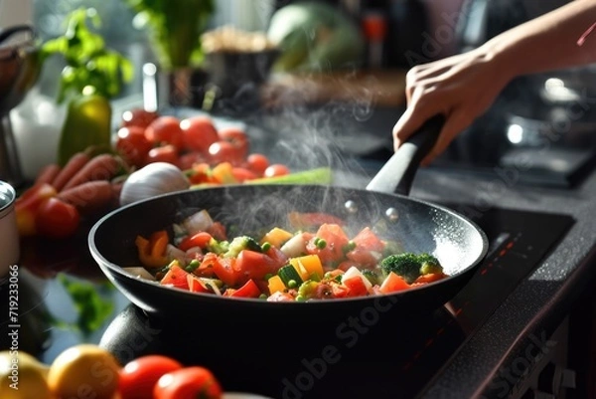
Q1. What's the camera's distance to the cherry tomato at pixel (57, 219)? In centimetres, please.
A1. Maybe 109.9 centimetres.

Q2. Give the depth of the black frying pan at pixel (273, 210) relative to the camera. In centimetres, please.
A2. 106.8 centimetres, roughly.

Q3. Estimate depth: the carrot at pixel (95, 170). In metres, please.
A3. 1.166 metres, roughly.

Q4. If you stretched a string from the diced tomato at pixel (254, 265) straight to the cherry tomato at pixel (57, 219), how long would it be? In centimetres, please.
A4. Roughly 23.8 centimetres.

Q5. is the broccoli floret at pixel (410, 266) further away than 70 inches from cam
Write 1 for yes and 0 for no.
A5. 0

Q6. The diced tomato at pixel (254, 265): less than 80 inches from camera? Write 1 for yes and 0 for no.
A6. 1

